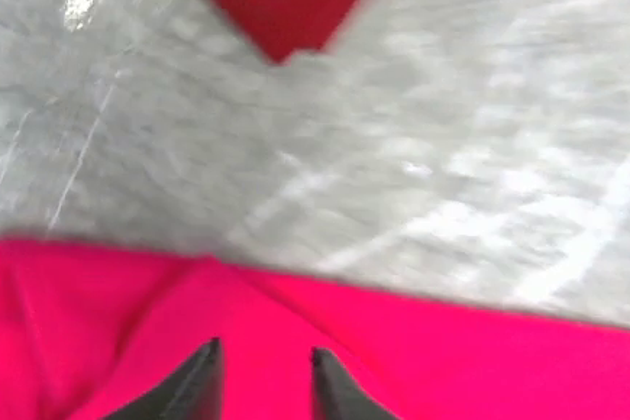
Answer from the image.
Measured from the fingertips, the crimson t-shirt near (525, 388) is 28.3 centimetres away.
